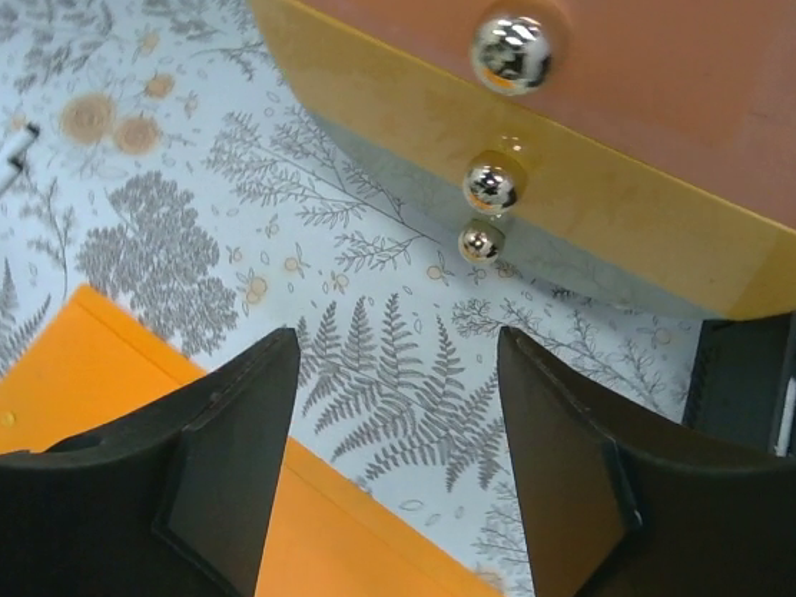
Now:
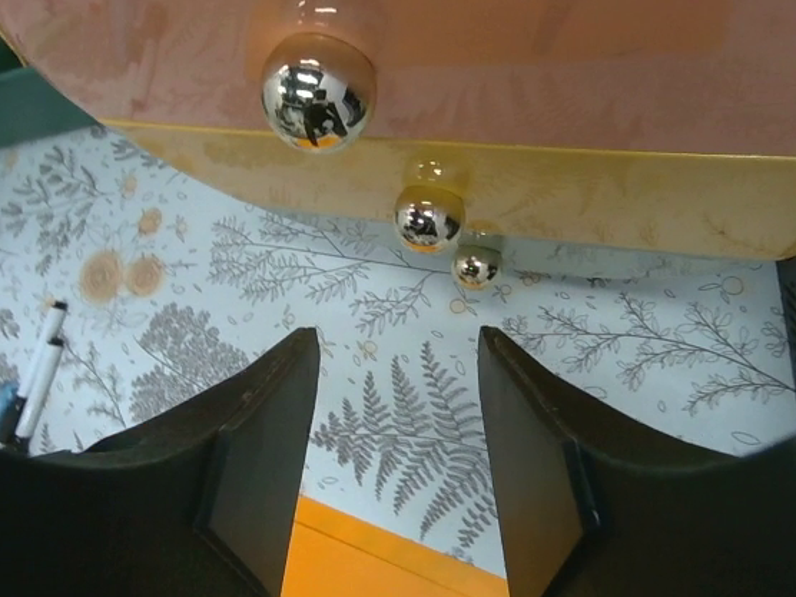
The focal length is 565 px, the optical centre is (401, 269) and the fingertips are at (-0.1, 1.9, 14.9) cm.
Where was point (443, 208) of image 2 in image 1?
[512, 179]
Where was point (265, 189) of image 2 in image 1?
[339, 101]
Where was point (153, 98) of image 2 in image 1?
out of view
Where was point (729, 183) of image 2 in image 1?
[736, 242]
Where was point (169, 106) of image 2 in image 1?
out of view
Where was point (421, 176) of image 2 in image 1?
[502, 146]
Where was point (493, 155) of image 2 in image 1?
[579, 149]
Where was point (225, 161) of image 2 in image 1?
[318, 60]
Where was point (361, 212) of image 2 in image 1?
[418, 157]
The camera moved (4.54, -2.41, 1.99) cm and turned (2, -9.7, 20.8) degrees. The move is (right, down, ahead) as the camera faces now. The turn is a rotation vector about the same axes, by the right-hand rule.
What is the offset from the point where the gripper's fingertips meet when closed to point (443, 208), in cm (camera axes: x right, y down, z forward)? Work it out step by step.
In image 1: (512, 179)
Lens distortion: small
Corrected for the turn = (512, 179) rotated by (-2, 9.7, -20.8) degrees = (574, 143)
Disparity in x = 574 - 443 = 131 px
Pixels from centre = 574 - 401 = 173 px
Depth = (focal length * move right - pixels from centre * move ahead) / disparity = (565 * 4.54 - 173 * 1.99) / 131 = (2565.1 - 344.27) / 131 = 2220.83 / 131 = 17.0 cm
Right of the camera = (x - centre x) * depth / focal length = (443 - 401) * 17.0 / 565 = 1.3 cm
Down from the camera = (y - centre y) * depth / focal length = (208 - 269) * 17.0 / 565 = -1.8 cm
Offset = (right, down, depth) - fingertips = (1.3, -1.8, 17.0) - (-0.1, 1.9, 14.9) = (1.4, -3.7, 2.1) cm
Between the fingers? no
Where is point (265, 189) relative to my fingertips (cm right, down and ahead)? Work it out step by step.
In image 1: (339, 101)
Lens distortion: small
Corrected for the turn = (339, 101) rotated by (-2, 9.7, -20.8) degrees = (382, 139)
Disparity in x = 382 - 265 = 117 px
Pixels from centre = 382 - 401 = -19 px
Depth = (focal length * move right - pixels from centre * move ahead) / disparity = (565 * 4.54 - (-19) * 1.99) / 117 = (2565.1 - (-37.81)) / 117 = 2602.91 / 117 = 22.2 cm
Right of the camera = (x - centre x) * depth / focal length = (265 - 401) * 22.2 / 565 = -5.3 cm
Down from the camera = (y - centre y) * depth / focal length = (189 - 269) * 22.2 / 565 = -3.1 cm
Offset = (right, down, depth) - fingertips = (-5.3, -3.1, 22.2) - (-0.1, 1.9, 14.9) = (-5.2, -5.0, 7.3) cm
Between the fingers? no
